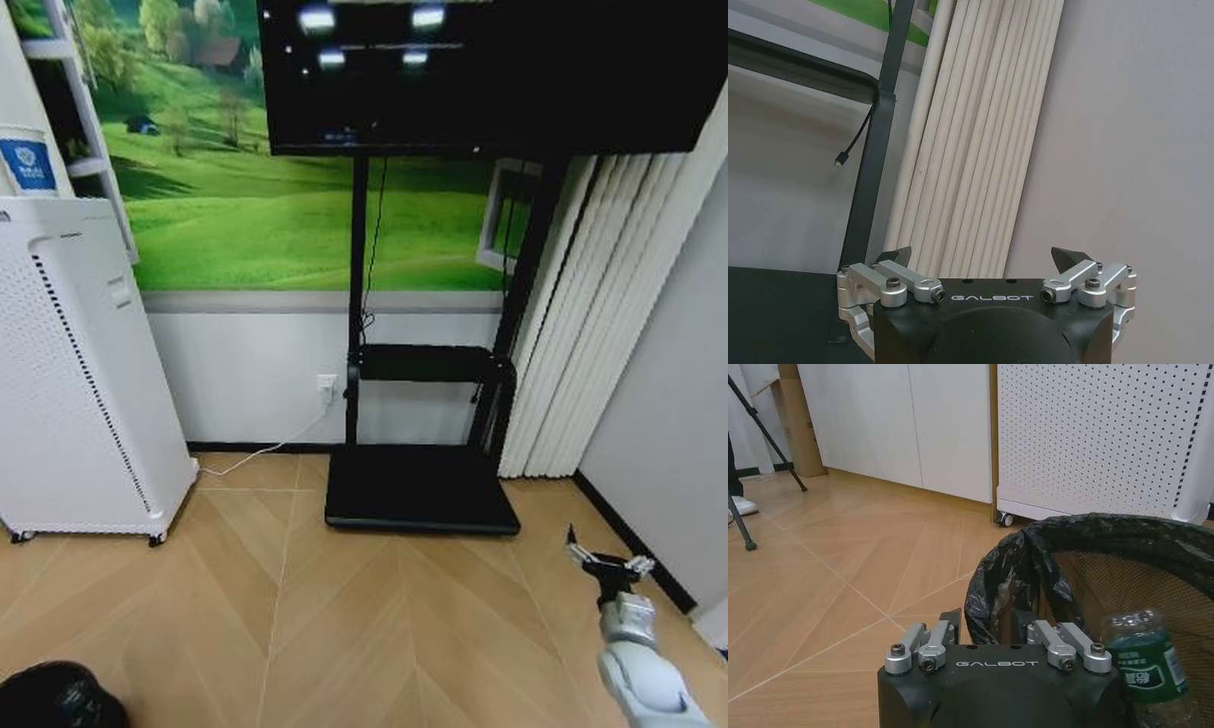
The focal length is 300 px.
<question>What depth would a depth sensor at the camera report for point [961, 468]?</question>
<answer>107.5 centimetres.</answer>
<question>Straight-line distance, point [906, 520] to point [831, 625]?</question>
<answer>60.4 centimetres.</answer>
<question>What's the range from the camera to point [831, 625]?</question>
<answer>59.9 centimetres.</answer>
